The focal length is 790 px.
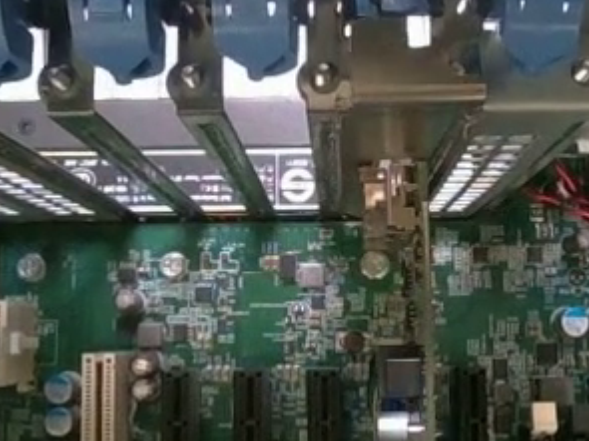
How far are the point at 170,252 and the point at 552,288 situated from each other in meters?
0.11

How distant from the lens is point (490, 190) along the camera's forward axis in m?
0.18

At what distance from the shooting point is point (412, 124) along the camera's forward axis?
13.4cm

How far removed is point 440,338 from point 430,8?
12.6 cm

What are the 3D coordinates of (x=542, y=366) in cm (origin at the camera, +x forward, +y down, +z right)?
(22.1, 4.2, 7.1)

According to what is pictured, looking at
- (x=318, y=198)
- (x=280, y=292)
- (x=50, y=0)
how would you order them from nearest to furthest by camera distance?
1. (x=50, y=0)
2. (x=318, y=198)
3. (x=280, y=292)

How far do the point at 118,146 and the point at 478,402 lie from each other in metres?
0.13

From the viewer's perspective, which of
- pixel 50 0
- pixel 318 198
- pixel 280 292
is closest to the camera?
pixel 50 0

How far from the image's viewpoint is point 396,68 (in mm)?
123

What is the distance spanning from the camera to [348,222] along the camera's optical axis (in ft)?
0.76

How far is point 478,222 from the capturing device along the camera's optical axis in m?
0.23

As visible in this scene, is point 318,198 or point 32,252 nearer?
point 318,198

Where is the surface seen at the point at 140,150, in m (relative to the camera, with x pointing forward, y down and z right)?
(0.156, -0.013, -0.030)

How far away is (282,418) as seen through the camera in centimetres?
22.3

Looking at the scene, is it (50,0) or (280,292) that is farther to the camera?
(280,292)

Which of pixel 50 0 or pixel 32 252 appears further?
pixel 32 252

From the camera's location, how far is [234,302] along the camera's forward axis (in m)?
0.23

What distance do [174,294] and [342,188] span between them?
7.0 centimetres

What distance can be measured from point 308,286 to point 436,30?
0.12 m

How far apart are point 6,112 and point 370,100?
6.0cm

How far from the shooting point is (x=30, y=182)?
17.8cm

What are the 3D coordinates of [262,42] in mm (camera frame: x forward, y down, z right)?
(115, -25, -4)

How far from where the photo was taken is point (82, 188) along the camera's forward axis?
190 millimetres
